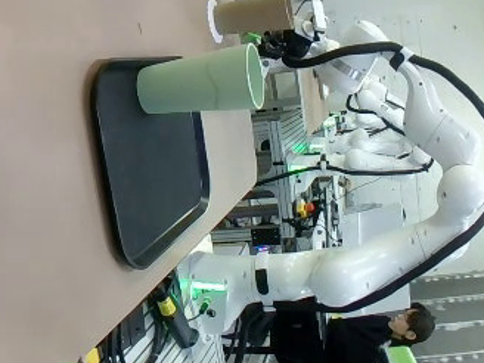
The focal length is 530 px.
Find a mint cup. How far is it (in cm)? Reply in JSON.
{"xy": [223, 78], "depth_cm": 65.3}
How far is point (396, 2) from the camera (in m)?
5.378
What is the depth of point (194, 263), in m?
1.210
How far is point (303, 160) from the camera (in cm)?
278.1
